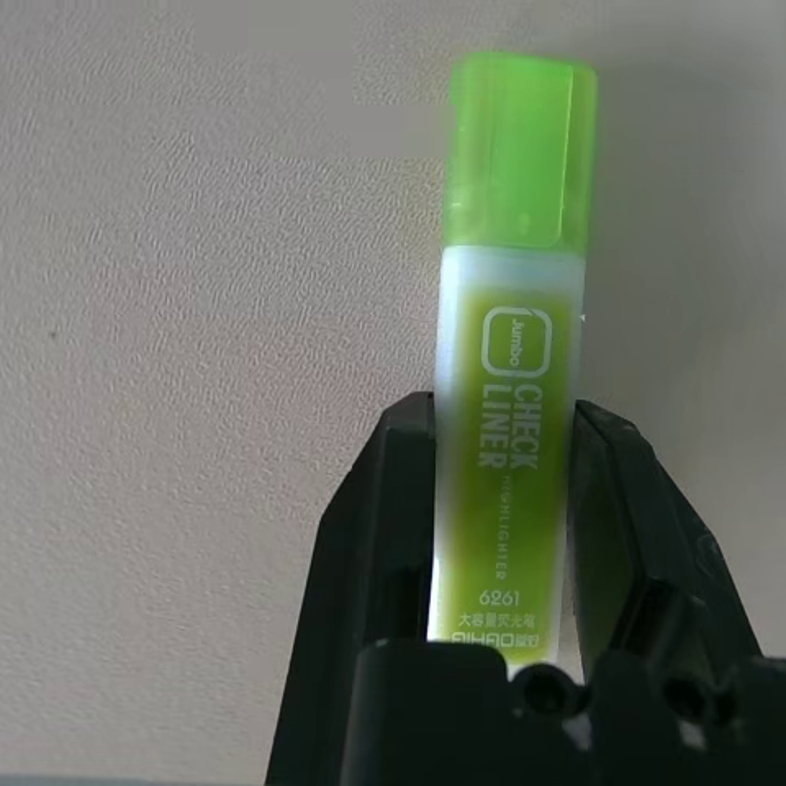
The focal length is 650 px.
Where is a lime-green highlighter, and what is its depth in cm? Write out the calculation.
Pixel: (516, 208)
Edges: (438, 357), (577, 365)
Apparent size = √((577 − 438)² + (365 − 357)²) = 139 px
True size ≈ 2.2 cm
Depth = focal length × true size ÷ apparent size = 650 × 2.2 ÷ 139 = 10.3 cm
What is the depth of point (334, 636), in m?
0.07
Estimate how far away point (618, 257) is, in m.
0.12
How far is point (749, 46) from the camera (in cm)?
12.1
